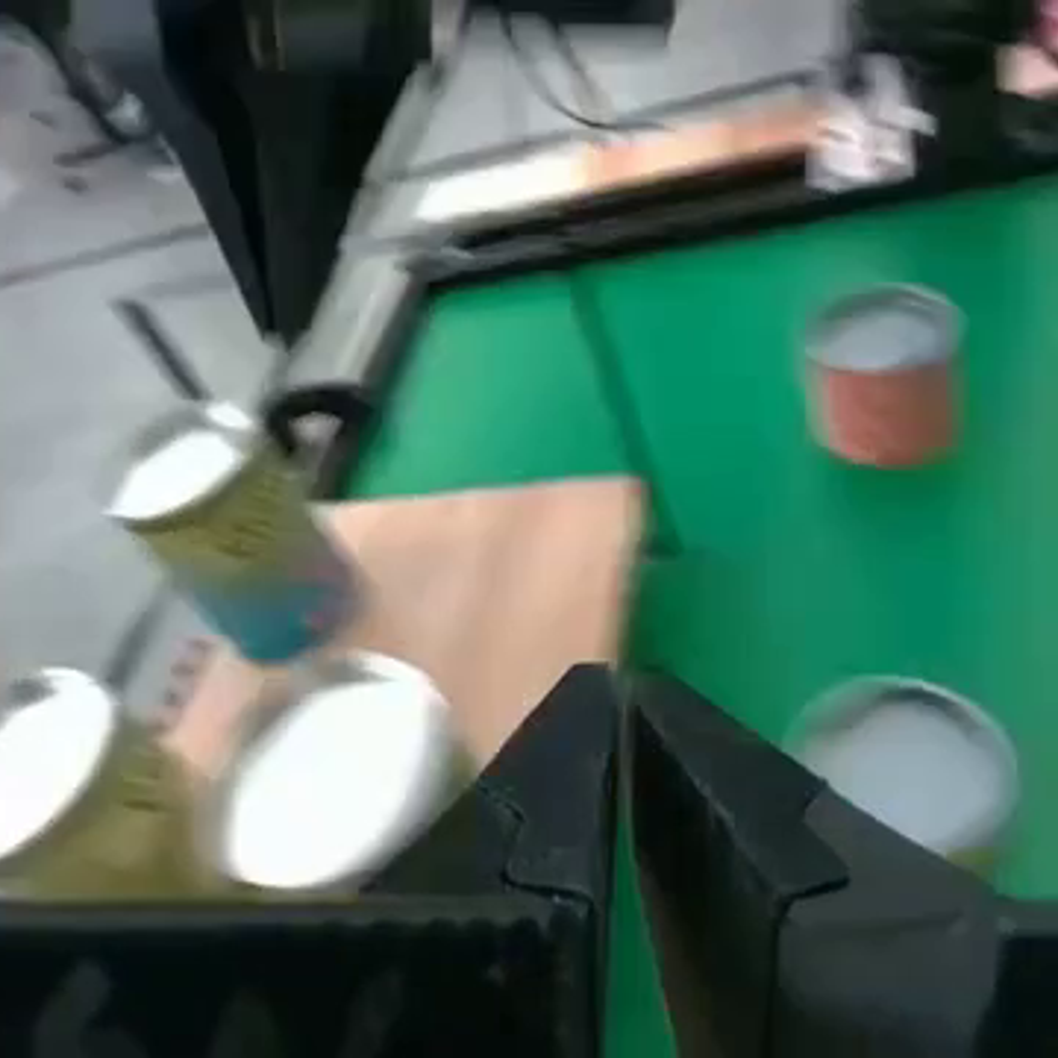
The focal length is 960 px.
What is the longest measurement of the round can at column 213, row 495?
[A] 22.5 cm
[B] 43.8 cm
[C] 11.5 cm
C
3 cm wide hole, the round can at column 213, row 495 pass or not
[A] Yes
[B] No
B
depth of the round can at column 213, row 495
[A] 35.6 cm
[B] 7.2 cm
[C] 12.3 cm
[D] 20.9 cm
A
